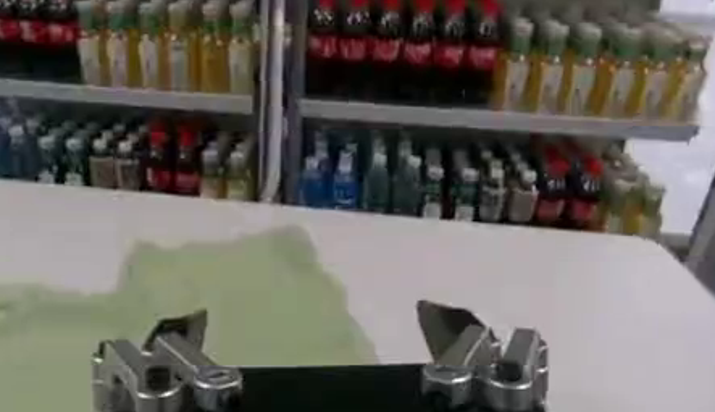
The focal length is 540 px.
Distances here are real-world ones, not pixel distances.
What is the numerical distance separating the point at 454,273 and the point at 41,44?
1185 mm

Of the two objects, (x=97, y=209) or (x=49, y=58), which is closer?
(x=97, y=209)

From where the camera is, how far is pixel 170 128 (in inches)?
53.24

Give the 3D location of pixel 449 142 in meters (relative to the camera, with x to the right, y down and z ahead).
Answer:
(0.246, -0.171, 1.493)

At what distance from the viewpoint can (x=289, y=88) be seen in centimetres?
120.1

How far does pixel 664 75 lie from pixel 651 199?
29.2cm

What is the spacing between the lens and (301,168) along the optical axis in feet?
4.299

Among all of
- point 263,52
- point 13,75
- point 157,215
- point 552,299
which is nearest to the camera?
point 552,299

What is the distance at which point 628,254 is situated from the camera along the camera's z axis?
0.548 meters

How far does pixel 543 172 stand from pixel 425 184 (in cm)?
28.3

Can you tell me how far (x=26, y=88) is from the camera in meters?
1.213

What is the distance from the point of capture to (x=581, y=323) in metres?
0.436

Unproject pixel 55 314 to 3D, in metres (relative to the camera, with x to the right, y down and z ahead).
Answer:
(-0.225, 0.081, 0.376)

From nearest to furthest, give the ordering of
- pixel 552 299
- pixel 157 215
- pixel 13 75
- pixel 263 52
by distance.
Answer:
pixel 552 299
pixel 157 215
pixel 263 52
pixel 13 75

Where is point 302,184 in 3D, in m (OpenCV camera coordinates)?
(-0.138, -0.051, 1.311)

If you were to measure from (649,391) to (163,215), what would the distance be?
436mm

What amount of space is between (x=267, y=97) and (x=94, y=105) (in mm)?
659

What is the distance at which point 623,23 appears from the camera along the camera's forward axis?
127.1cm

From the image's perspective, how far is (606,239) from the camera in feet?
1.883

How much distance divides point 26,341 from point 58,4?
43.42 inches

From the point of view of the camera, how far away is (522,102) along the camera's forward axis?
4.114ft

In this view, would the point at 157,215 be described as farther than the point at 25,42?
No

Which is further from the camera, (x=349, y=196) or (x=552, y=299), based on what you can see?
(x=349, y=196)
